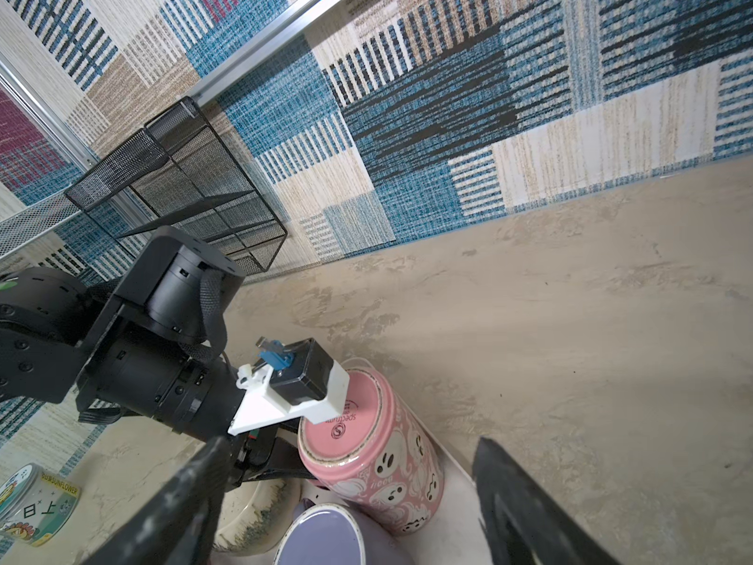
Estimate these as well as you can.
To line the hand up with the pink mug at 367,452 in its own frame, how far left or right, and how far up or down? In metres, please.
0.013 metres right and 0.114 metres down
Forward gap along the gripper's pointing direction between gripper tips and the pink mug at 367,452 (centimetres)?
~8.6 centimetres
